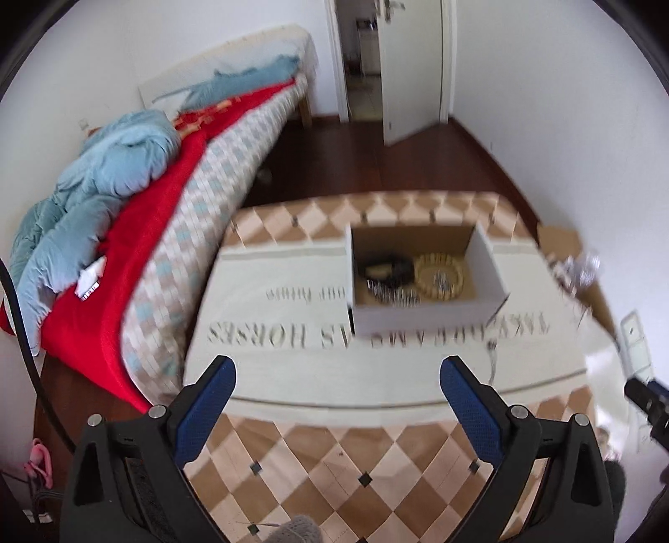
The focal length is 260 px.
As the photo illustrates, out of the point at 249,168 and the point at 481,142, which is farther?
the point at 481,142

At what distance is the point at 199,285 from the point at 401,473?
45.4 centimetres

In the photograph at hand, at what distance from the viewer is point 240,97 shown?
1.151 meters

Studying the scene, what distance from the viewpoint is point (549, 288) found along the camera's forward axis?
30.8 cm

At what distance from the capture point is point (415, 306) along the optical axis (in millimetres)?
248

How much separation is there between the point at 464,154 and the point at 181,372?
1832mm

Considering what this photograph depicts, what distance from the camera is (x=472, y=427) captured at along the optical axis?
7.3 centimetres

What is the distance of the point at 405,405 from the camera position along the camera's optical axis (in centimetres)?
25.2

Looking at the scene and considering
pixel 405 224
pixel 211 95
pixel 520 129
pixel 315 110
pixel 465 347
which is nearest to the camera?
pixel 465 347

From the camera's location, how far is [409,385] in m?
0.265

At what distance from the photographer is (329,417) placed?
253mm

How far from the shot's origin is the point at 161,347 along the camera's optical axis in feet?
1.098

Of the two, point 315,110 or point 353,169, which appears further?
point 315,110

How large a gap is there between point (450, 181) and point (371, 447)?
1.355 meters

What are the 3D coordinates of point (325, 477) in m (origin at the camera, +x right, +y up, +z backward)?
(-0.011, -0.203, -0.213)

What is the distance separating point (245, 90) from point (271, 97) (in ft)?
1.485

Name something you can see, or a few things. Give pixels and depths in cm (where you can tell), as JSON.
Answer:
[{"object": "desk", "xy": [335, 451], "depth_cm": 23.0}, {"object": "white door", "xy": [412, 67]}, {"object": "crumpled light-blue duvet", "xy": [96, 183]}, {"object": "cloth", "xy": [292, 367], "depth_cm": 29.2}, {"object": "red blanket", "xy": [137, 234], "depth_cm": 41.4}, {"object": "bed", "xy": [201, 196], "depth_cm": 52.3}]

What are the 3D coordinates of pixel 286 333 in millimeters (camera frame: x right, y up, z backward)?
(-63, -64, -319)
